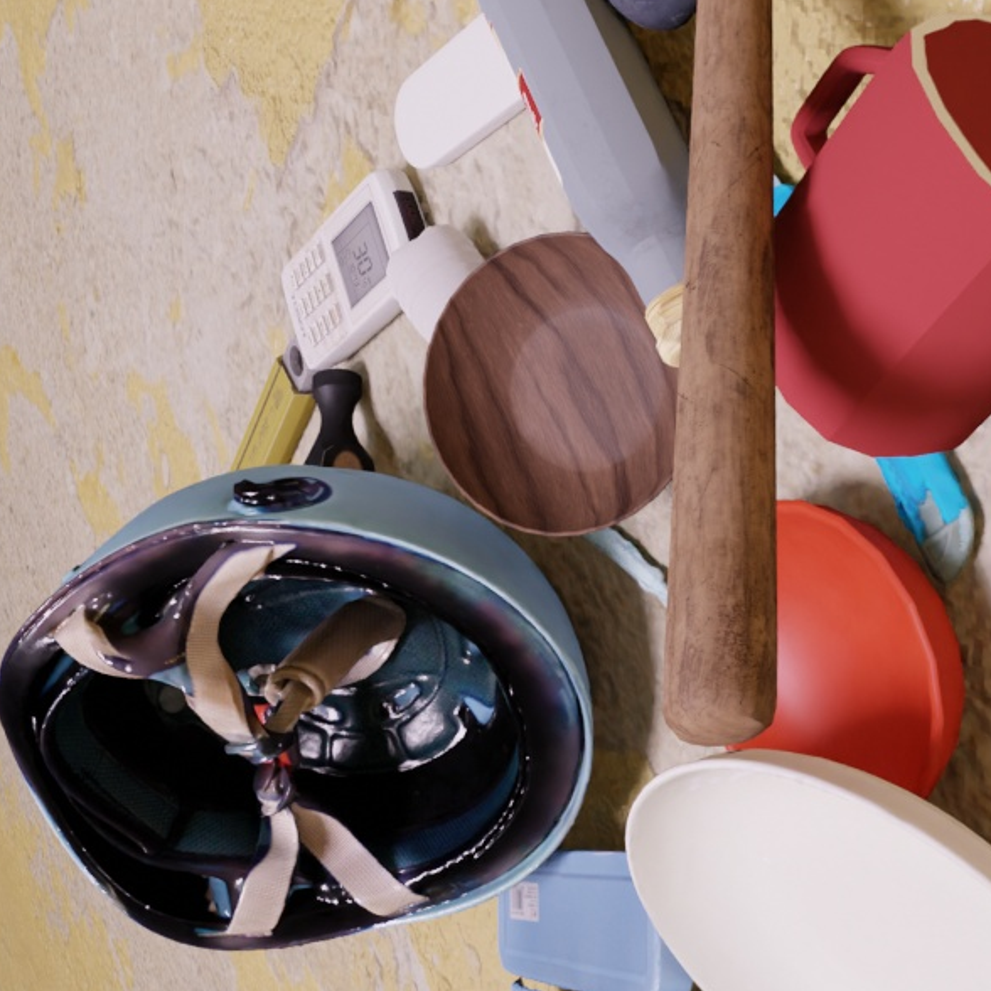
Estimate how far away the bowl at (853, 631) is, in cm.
54.3
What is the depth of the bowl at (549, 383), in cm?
61.9
